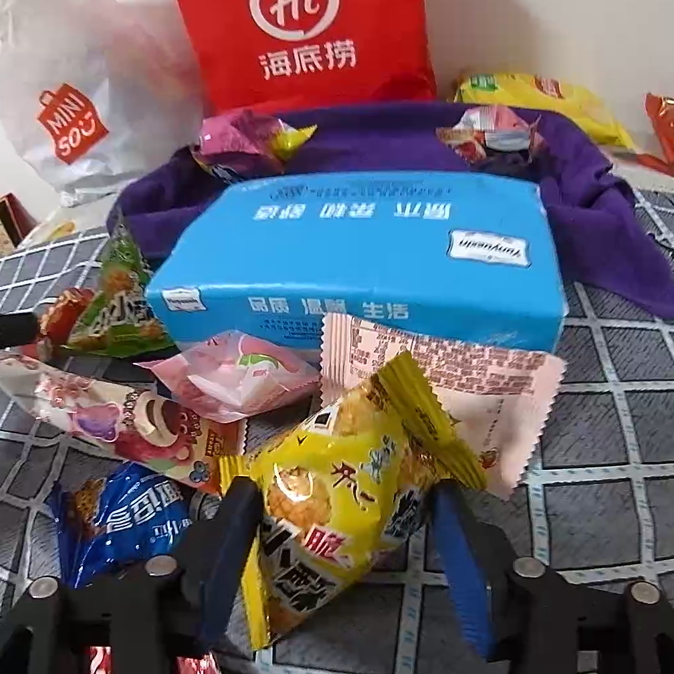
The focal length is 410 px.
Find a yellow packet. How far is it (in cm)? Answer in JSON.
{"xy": [346, 481], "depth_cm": 9.8}
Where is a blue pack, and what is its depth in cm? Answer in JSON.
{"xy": [446, 254], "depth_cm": 12.6}
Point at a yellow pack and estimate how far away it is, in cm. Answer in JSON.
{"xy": [509, 88], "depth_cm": 29.9}
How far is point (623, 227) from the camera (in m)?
0.161
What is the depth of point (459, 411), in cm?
12.5
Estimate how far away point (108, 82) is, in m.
0.279
